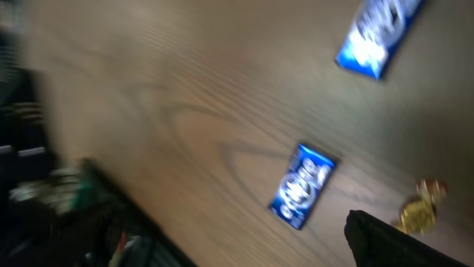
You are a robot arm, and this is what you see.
Along the approach direction, how far is the gold candy at (421, 209) past the fingertips? (in inches)
2.6 in
What lateral offset do the fingertips have to make up to be aligned with the gold candy at (421, 209)? (in inches)
5.5 in right
